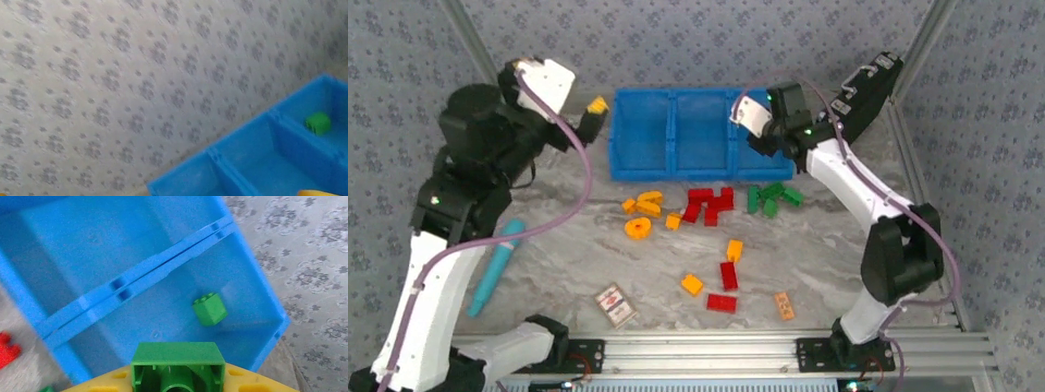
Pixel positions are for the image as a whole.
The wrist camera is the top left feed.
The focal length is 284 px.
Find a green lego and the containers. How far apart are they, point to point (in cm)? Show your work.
Green lego: at (318, 122), depth ~ 61.8 cm
Containers: at (200, 169), depth ~ 59.4 cm
Offset in the image plane ~ 28.3 cm
Depth offset = 61.8 - 59.4 = 2.4 cm
Straight-line distance = sqrt(offset in the image plane**2 + depth offset**2) = sqrt(28.3**2 + 2.4**2) = 28.4 cm
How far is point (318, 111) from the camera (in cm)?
64.7
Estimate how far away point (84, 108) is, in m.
0.603
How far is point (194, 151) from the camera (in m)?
0.770
